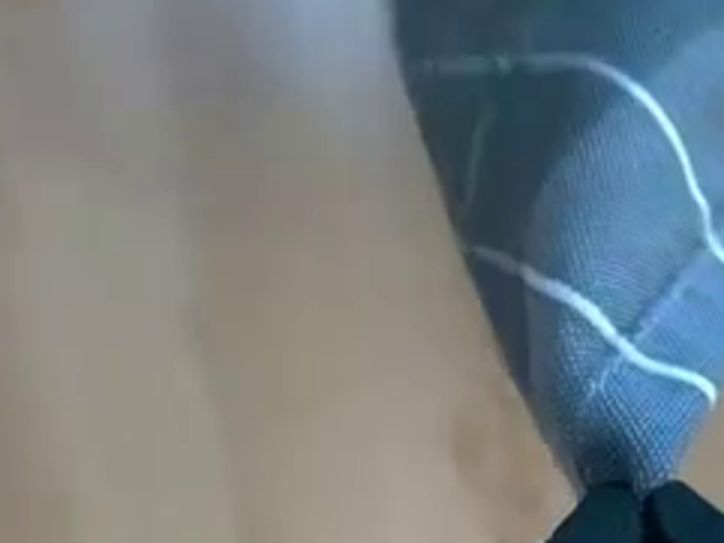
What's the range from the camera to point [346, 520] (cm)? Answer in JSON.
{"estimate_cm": 30.4}

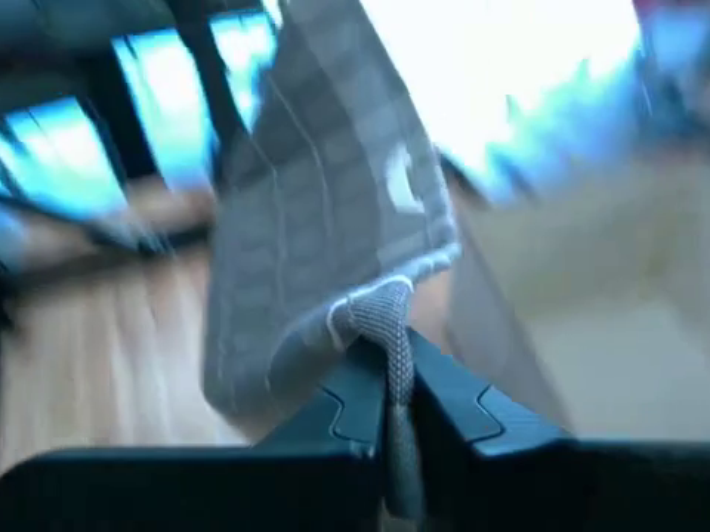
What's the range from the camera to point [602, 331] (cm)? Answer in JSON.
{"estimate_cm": 60.3}

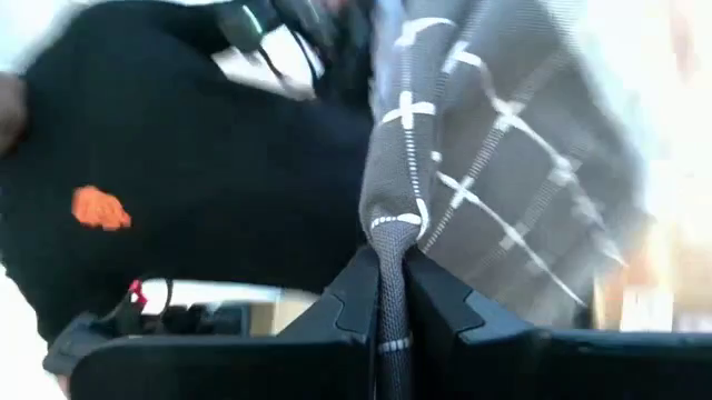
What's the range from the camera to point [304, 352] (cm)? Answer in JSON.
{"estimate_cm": 3.3}

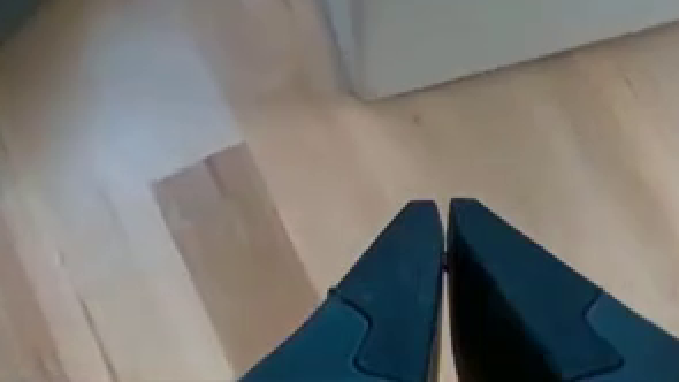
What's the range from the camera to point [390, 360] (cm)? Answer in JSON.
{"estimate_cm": 6.3}

